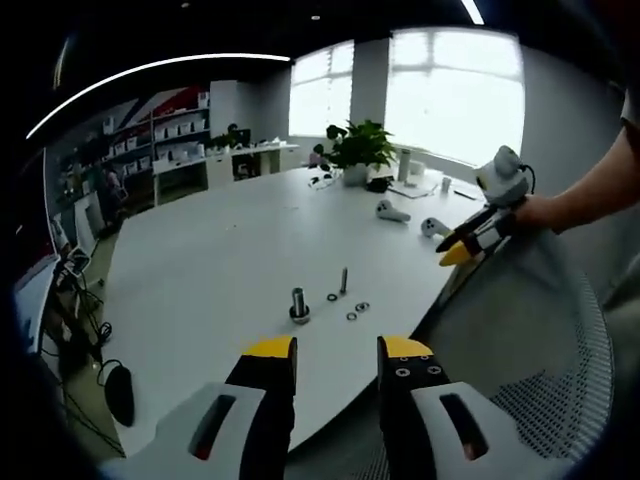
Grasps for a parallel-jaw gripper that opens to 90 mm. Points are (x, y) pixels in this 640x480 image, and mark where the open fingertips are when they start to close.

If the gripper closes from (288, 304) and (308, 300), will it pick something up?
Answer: Yes

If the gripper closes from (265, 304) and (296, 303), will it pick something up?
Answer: No

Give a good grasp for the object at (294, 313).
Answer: [[280, 307], [317, 303]]

